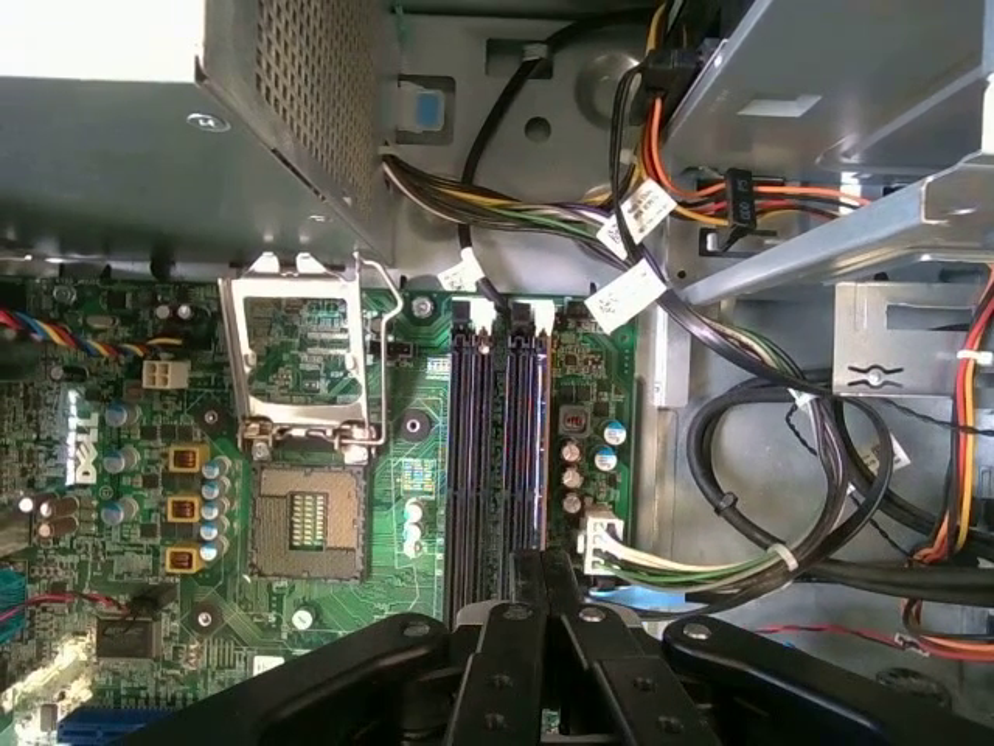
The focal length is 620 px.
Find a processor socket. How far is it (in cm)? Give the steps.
Pixel: (303, 515)
Endpoints: (254, 520), (364, 524)
Span in pixels = √((364 − 254)² + (524 − 520)²) = 110 px
True span ≈ 4.1 cm
Depth = focal length × true span ÷ span in pixels = 620 × 4.1 ÷ 110 = 23.1 cm
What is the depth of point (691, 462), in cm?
23.1
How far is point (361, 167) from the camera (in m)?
0.181
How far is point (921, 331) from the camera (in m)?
0.183
